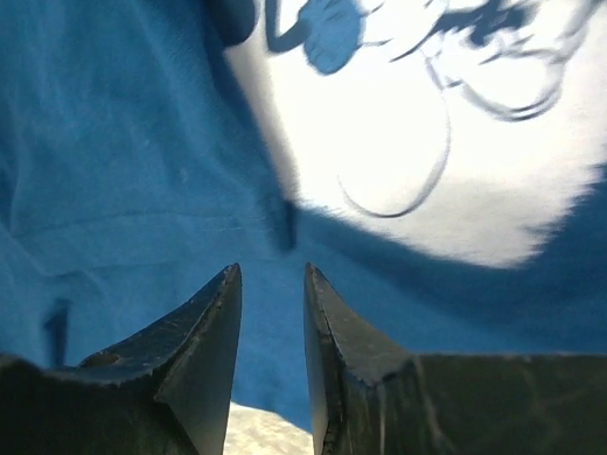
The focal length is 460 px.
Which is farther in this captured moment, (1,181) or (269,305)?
(1,181)

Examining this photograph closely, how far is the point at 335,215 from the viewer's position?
16.3cm

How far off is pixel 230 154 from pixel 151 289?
9.6 centimetres

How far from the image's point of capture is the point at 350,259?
169 millimetres

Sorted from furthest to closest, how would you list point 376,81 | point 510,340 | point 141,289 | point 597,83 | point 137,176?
point 141,289 > point 137,176 > point 510,340 > point 376,81 > point 597,83

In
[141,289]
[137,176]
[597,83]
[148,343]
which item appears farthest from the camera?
[141,289]

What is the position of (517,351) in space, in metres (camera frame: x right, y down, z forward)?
(0.073, 0.043, 0.159)

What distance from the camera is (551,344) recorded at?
153 mm

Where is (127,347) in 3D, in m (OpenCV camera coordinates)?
(-0.032, 0.022, 0.083)

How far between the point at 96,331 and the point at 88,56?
0.159 meters

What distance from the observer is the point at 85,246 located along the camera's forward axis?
0.717ft

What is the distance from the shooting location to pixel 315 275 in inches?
5.27

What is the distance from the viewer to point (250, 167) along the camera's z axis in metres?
0.162

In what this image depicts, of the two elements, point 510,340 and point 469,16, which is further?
point 510,340

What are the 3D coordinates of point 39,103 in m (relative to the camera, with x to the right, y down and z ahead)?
(-0.115, -0.054, 0.192)

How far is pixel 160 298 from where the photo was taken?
222 mm

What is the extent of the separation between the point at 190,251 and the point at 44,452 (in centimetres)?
16.2

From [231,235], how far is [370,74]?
8.4 cm

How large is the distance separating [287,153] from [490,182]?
0.216 feet

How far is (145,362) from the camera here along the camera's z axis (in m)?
0.074

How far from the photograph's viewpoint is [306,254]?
177 millimetres

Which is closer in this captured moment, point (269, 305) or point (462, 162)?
point (462, 162)

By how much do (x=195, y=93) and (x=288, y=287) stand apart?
3.28 inches
